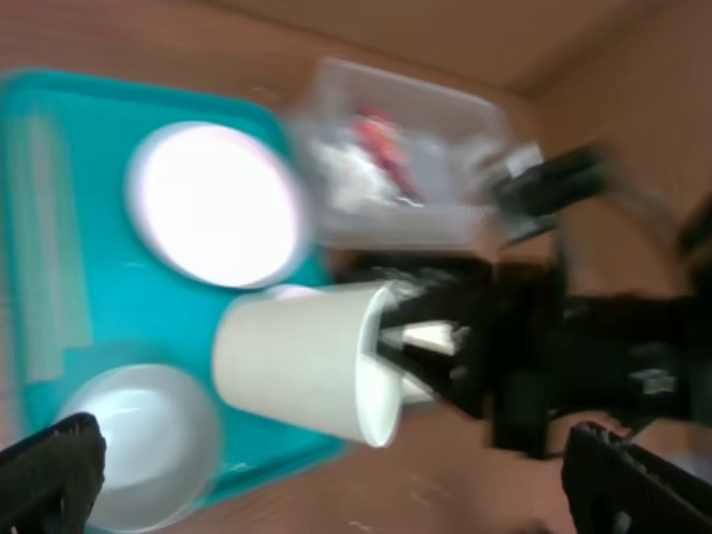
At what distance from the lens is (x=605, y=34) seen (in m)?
0.907

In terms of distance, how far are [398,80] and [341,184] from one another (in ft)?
0.579

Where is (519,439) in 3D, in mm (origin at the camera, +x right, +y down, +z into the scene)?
(71, 75, 212)

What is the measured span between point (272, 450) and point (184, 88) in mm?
406

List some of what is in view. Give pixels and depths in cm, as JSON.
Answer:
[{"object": "tray", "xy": [22, 177], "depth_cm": 40.3}]

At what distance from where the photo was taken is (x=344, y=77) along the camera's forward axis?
57.4 centimetres

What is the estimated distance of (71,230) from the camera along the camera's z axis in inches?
16.30

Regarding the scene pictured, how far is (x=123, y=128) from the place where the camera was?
0.475 meters

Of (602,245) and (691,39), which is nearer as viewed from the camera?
(691,39)

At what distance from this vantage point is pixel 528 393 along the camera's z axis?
0.721ft

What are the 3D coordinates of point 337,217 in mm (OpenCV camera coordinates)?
(-23, -60, 580)

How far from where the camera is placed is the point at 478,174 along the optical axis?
2.475ft

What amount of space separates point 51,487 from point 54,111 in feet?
1.533

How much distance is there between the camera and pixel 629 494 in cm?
7.7

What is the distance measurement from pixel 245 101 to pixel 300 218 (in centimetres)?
15.6

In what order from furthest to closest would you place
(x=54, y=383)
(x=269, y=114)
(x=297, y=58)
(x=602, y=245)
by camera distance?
(x=602, y=245)
(x=297, y=58)
(x=269, y=114)
(x=54, y=383)

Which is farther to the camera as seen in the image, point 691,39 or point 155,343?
point 691,39

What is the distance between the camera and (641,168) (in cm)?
88.8
